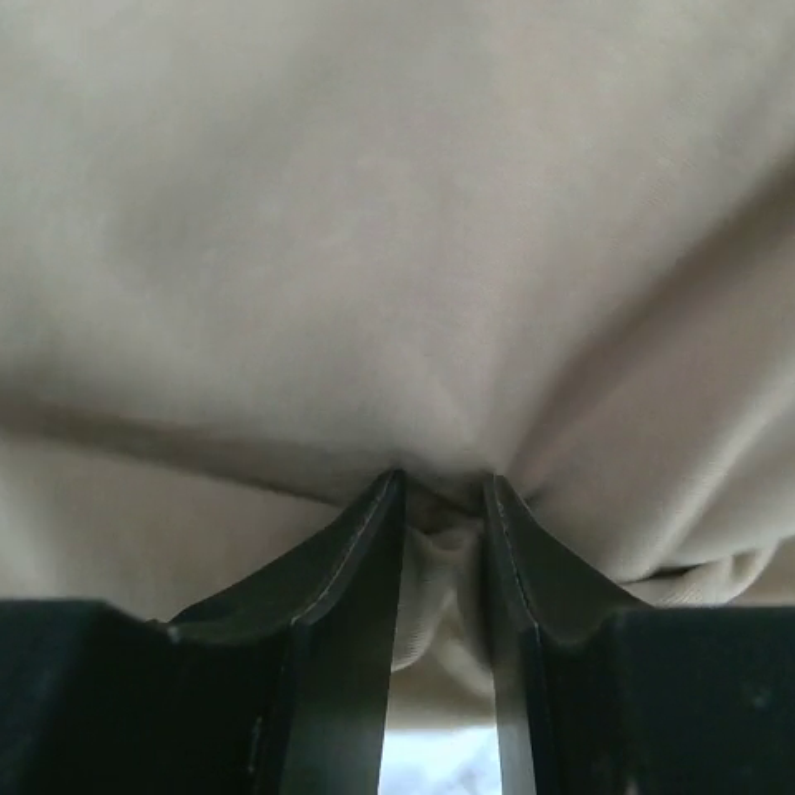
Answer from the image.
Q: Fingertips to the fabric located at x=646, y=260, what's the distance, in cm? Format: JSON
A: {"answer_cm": 6.7}
